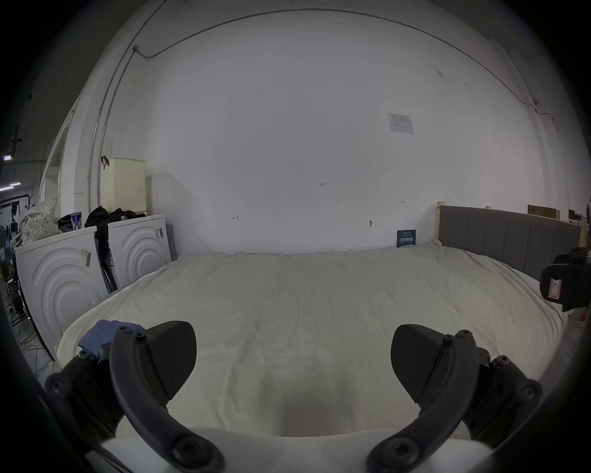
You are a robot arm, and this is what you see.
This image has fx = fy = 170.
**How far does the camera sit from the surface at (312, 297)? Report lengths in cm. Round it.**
58 cm.

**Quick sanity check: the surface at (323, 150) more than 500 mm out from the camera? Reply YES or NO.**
YES.

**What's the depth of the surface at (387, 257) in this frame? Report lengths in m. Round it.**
Roughly 0.92 m from the viewpoint.

